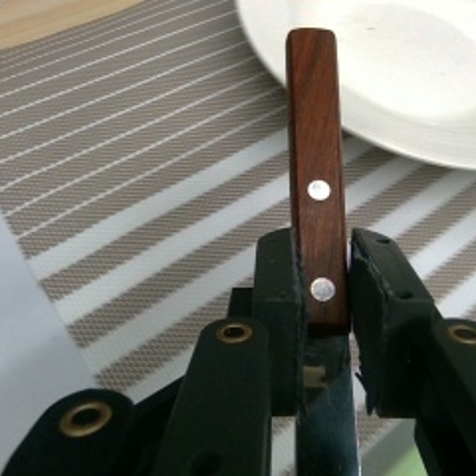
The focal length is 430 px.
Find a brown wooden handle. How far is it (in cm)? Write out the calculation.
Position in the image: (318, 225)
Opposite edges: (290, 183), (341, 180)
Apparent size = sqrt((341 - 290)**2 + (183 - 180)**2) = 51 px
Physical size ~ 1.2 cm
Depth = focal length * physical size / apparent size = 430 * 1.2 / 51 = 10.1 cm
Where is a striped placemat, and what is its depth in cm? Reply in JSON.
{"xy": [119, 118], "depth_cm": 21.2}
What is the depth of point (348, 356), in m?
0.092
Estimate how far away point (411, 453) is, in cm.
15.6
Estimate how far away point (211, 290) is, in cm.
18.0
